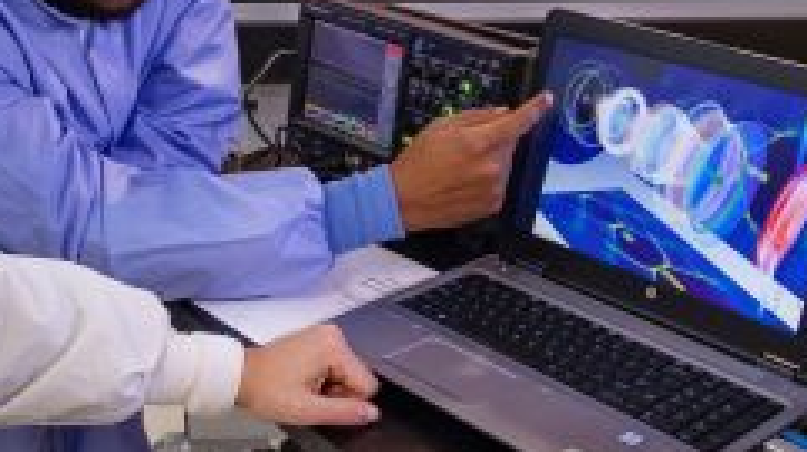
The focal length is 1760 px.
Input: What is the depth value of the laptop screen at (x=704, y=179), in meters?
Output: about 1.40 m
